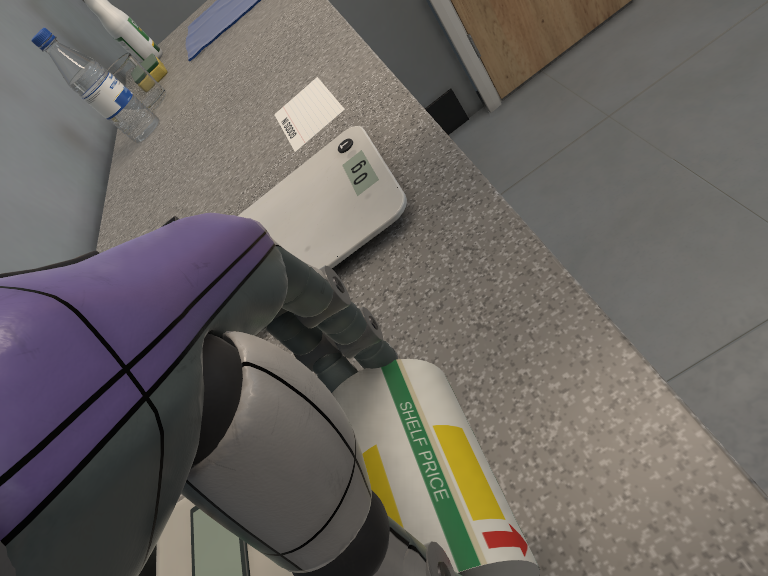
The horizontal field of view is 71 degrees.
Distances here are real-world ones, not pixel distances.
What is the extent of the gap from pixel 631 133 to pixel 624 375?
1.511 metres

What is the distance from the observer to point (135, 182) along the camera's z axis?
889 millimetres

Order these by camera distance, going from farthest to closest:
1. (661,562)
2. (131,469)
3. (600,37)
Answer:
1. (600,37)
2. (661,562)
3. (131,469)

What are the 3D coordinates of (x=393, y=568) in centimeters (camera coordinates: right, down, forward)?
(0.2, 6.1, 11.7)

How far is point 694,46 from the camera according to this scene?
1.634 metres

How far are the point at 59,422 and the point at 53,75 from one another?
126.7 cm

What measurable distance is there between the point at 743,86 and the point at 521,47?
2.349 feet

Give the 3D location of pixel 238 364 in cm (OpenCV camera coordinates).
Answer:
(-2.4, 1.3, 9.0)

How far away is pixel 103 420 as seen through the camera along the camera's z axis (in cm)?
6.2

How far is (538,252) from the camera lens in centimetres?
36.1

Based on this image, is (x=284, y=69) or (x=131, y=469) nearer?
(x=131, y=469)

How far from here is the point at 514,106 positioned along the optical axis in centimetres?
194.7

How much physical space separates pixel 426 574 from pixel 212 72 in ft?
3.382

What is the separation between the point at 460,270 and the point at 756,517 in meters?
0.221

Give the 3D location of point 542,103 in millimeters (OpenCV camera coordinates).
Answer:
(547, -636, 1872)

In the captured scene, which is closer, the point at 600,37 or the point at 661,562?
the point at 661,562

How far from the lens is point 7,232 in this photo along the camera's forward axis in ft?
2.302

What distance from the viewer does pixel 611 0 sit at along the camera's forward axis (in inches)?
73.96

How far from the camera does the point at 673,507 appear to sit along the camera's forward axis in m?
0.242

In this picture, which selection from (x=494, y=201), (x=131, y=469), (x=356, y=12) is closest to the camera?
(x=131, y=469)

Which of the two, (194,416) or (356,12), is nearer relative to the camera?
(194,416)

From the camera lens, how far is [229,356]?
9.0 centimetres

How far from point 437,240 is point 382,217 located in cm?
5.3
